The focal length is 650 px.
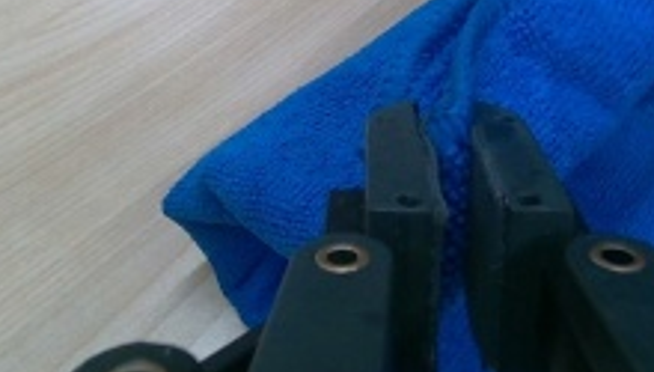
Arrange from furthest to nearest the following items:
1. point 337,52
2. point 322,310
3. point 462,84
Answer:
point 337,52, point 462,84, point 322,310

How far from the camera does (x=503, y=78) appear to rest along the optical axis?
10.1cm

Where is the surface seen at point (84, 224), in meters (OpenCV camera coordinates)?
(-0.071, 0.011, 0.195)

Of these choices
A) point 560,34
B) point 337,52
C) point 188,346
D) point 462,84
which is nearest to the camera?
point 462,84

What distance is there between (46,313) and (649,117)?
19.7 centimetres

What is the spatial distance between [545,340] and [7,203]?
173mm

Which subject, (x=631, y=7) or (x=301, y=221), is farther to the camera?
(x=631, y=7)

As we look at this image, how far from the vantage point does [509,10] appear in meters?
0.107

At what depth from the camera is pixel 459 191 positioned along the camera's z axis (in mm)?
91

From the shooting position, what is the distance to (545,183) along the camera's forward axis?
7.7 cm

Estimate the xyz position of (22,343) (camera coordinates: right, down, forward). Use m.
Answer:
(-0.079, 0.041, 0.178)

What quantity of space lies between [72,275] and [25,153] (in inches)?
1.82

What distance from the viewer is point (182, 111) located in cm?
21.7

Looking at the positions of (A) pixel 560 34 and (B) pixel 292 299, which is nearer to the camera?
(B) pixel 292 299

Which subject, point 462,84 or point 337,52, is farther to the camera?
point 337,52

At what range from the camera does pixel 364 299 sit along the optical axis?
63 millimetres

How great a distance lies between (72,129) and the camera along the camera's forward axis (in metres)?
0.212

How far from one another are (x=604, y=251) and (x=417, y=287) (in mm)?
21

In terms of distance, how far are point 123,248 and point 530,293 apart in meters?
0.144

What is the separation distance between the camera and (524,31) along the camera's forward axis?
0.347ft

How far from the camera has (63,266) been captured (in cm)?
18.9

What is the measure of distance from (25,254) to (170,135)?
0.178ft

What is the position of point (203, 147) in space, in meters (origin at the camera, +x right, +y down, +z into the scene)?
(-0.039, -0.013, 0.210)
